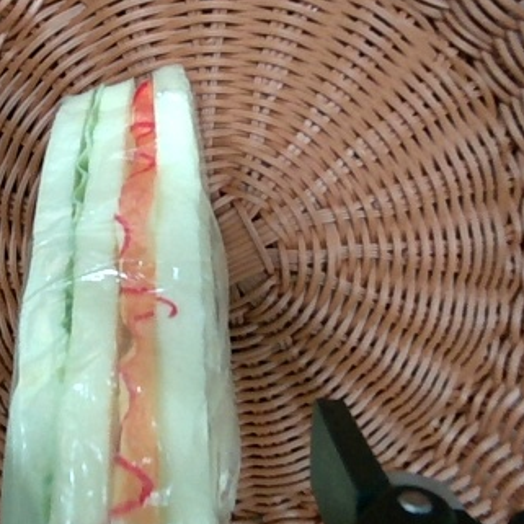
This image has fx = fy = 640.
[INFO] the reddish-brown wicker basket @ 435,165 along-axis offset from fingertips: 7.2 centimetres
[INFO] tool-frame planar fingertip move to the sandwich @ 123,345: left: 0.1 centimetres and up: 1.9 centimetres
[INFO] lateral move to align with the reddish-brown wicker basket @ 435,165: right: 10.5 centimetres
